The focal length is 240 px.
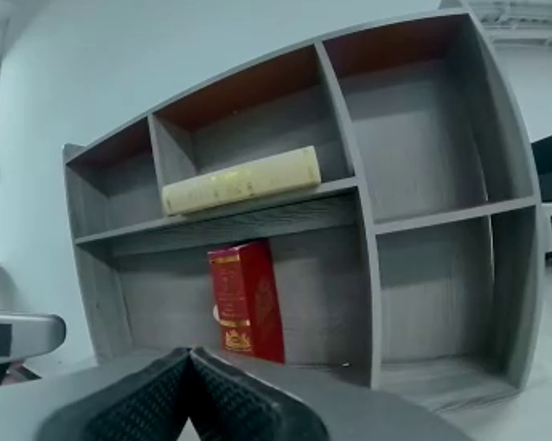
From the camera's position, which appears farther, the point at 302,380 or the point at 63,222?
the point at 63,222

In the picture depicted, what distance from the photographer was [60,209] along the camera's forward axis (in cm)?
63.5

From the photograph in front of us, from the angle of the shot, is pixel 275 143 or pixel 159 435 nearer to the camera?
pixel 159 435

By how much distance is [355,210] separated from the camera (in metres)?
0.423

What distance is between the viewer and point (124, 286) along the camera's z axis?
569 millimetres

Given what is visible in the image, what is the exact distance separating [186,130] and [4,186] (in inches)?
47.84

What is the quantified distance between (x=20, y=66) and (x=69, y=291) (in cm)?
128.5

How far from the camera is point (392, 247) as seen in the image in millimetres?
443

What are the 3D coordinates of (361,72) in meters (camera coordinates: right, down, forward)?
(0.172, -0.269, 0.427)

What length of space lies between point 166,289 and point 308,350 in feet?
1.181

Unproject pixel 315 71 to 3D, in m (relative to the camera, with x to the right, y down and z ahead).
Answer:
(0.079, -0.253, 0.396)

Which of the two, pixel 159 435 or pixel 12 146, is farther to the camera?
pixel 12 146

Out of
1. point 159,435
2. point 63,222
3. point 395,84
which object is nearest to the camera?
point 159,435

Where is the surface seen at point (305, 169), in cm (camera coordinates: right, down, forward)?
(3.7, -6.3, 30.5)

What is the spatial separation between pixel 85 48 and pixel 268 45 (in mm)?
702

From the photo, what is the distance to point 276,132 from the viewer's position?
18.57 inches

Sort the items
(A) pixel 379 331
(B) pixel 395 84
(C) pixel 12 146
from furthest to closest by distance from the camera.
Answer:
(C) pixel 12 146 → (B) pixel 395 84 → (A) pixel 379 331

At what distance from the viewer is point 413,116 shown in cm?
42.2

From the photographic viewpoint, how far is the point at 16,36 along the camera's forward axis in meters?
0.711

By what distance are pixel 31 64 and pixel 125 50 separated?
0.768 metres

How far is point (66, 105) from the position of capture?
2.007 ft

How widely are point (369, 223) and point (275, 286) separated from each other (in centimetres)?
23.4

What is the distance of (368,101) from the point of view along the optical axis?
0.434 m
